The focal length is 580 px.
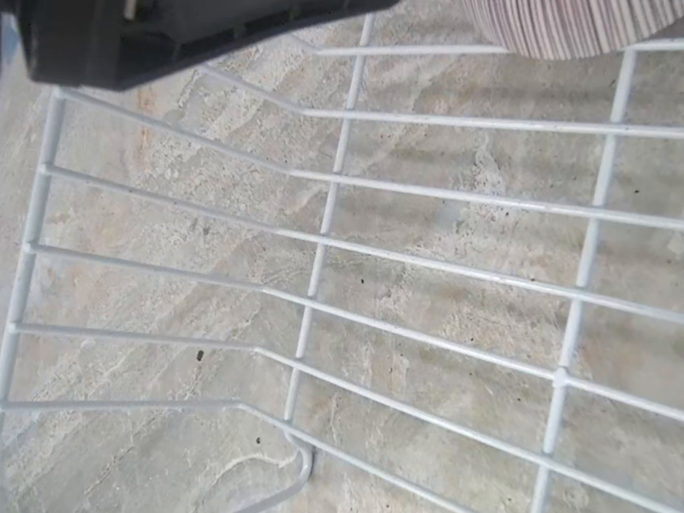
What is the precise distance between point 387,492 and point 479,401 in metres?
0.056

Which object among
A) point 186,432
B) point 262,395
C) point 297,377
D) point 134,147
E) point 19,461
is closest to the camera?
point 297,377

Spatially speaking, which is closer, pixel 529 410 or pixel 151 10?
pixel 151 10

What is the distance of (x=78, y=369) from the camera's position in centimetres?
38.7

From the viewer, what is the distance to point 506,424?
0.211m

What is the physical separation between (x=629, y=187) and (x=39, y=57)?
177mm

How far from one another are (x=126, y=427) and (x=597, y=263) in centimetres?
28.1

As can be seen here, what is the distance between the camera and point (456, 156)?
0.787 ft

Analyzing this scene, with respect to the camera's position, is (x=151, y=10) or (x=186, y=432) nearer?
(x=151, y=10)

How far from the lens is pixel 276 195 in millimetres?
300

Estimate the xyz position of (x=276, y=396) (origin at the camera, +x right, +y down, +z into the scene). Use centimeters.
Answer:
(-3.1, 6.5, 28.2)

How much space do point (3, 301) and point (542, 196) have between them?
41.4 centimetres

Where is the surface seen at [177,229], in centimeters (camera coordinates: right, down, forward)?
(-9.3, -1.3, 34.4)

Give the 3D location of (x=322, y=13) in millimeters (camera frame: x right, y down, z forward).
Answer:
(-4, -54, 141)

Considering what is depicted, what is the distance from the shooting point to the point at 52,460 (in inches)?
15.45

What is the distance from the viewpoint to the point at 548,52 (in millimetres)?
179

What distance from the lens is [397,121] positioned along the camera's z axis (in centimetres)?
26.0

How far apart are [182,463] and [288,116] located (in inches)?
7.18

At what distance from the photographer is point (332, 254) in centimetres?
27.3

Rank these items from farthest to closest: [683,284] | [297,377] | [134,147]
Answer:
[134,147] > [297,377] > [683,284]

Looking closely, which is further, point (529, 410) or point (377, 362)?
point (377, 362)

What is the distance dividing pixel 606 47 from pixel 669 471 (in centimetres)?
12.7

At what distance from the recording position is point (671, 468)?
0.175 m
